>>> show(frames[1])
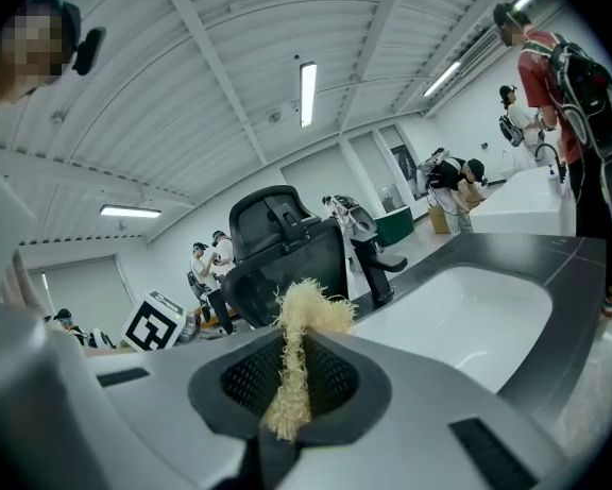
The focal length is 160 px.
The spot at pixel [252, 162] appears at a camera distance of 10 ft.
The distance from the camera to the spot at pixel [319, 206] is 12 ft.
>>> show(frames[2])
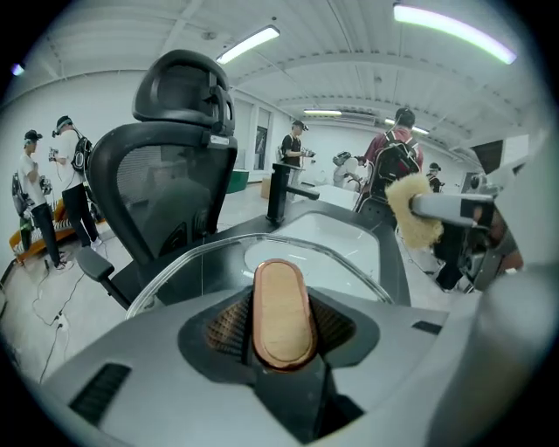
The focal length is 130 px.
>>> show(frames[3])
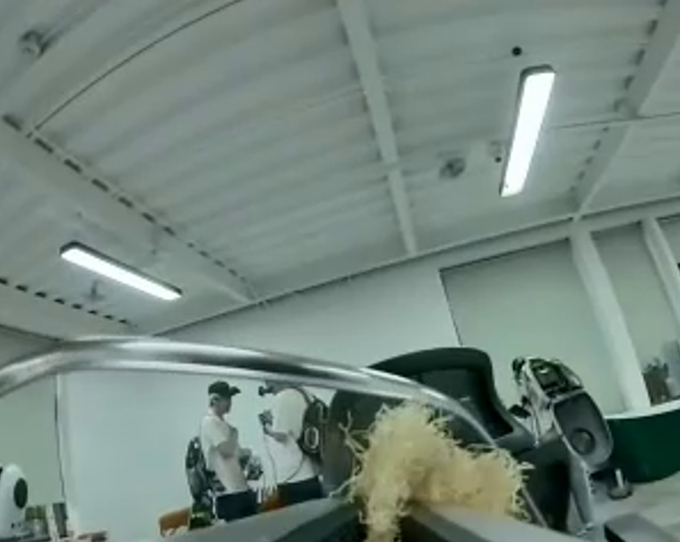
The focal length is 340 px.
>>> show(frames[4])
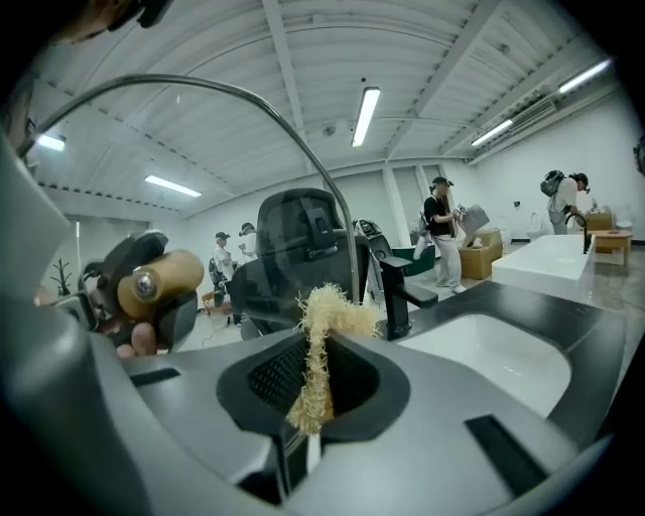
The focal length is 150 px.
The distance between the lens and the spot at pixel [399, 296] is 1 ft.
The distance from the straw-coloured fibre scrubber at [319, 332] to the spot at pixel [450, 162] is 18 ft.
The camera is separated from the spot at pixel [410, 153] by 10 ft.
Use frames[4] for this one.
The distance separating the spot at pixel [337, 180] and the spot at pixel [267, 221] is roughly 11 ft.
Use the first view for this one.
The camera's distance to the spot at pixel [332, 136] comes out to 11 ft.
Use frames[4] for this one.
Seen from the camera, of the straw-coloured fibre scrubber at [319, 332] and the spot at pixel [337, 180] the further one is the spot at pixel [337, 180].
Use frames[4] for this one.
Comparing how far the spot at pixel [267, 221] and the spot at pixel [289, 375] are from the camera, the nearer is the spot at pixel [289, 375].
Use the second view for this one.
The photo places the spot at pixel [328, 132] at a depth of 12 ft.
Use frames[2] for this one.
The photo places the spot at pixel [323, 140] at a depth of 13 ft.
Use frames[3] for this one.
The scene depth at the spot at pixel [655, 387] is 9 ft.
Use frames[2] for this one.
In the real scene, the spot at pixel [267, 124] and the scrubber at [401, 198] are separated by 17 ft, point to point.
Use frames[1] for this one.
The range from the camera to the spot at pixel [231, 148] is 8 ft.
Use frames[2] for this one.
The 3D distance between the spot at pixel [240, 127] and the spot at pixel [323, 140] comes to 9 ft.
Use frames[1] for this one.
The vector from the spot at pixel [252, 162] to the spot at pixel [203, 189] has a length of 4 ft.
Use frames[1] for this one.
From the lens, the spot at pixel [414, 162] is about 12 ft away.
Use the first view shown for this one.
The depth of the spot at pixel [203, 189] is 10 ft.
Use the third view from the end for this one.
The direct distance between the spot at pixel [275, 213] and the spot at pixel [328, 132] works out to 15 ft.
